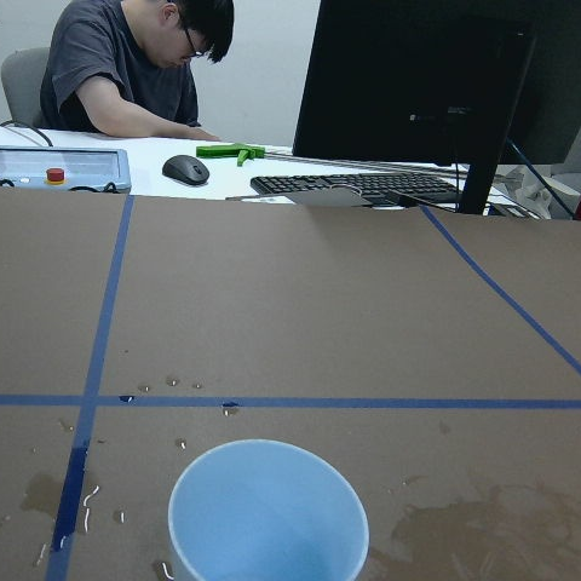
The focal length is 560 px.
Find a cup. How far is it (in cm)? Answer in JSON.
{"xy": [260, 511], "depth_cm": 25.4}
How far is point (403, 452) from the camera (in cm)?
36.5
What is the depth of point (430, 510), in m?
0.33
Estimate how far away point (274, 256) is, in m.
0.60
